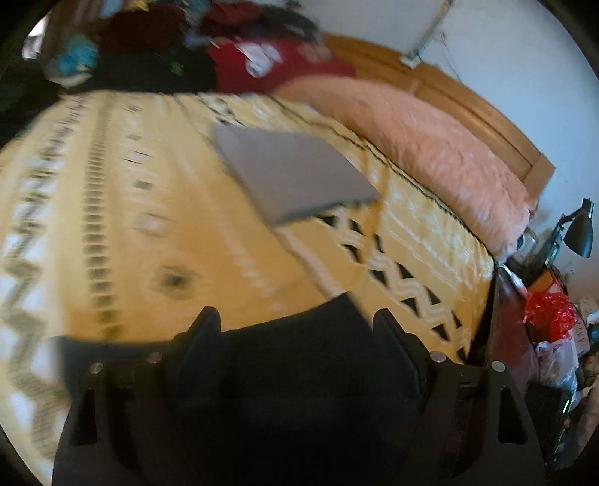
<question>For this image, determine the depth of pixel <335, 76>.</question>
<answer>74.9 cm.</answer>
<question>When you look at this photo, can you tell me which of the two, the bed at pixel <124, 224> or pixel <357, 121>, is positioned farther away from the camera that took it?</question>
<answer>Pixel <357, 121>.</answer>
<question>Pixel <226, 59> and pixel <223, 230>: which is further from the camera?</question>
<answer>Pixel <226, 59>.</answer>
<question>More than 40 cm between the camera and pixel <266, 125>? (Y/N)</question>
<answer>Y.</answer>
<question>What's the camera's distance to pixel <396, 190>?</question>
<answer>56.9 cm.</answer>
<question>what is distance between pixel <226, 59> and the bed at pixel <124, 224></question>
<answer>79.7 cm.</answer>
